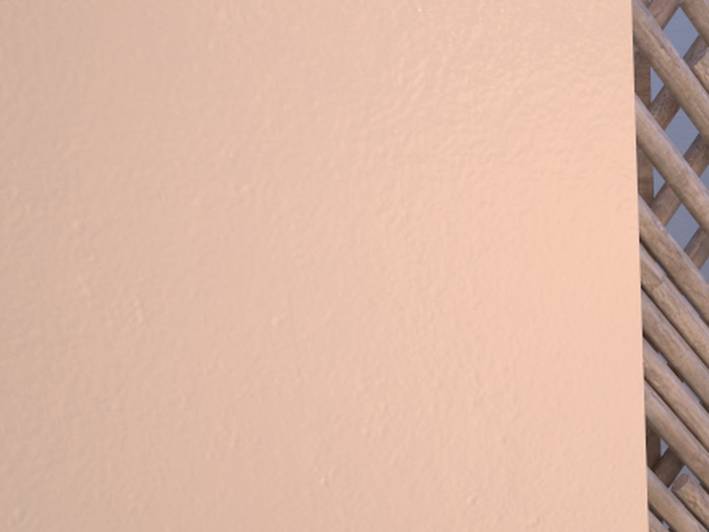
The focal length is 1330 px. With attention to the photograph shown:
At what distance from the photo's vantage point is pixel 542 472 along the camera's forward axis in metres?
0.31

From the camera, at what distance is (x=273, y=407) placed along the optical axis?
291 mm

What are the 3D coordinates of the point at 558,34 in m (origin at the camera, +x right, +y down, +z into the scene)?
(0.04, -0.04, 0.31)

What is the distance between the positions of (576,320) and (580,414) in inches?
0.7

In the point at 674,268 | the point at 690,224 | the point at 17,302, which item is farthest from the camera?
the point at 690,224

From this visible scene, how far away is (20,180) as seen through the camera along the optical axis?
0.28 metres

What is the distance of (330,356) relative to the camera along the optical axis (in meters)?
0.30

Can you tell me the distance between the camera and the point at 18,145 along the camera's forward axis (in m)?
0.28

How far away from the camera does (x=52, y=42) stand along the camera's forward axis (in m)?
0.29

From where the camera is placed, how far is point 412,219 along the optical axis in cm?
30

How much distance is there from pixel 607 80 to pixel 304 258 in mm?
73

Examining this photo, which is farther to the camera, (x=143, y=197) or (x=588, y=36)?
(x=588, y=36)

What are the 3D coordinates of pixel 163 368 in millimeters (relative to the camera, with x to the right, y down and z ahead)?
(-38, 19, 286)

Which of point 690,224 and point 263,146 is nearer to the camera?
point 263,146

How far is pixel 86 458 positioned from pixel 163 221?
46 millimetres

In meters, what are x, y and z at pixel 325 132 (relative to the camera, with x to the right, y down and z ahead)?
(-0.01, -0.02, 0.30)

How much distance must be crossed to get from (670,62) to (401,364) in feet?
5.68

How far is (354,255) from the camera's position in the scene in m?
0.30

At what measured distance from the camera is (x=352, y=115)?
0.98ft

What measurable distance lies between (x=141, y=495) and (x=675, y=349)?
1.73m

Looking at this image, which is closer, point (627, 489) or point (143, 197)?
point (143, 197)

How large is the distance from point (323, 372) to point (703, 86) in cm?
178

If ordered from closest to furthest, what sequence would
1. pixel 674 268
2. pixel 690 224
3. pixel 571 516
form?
pixel 571 516
pixel 674 268
pixel 690 224
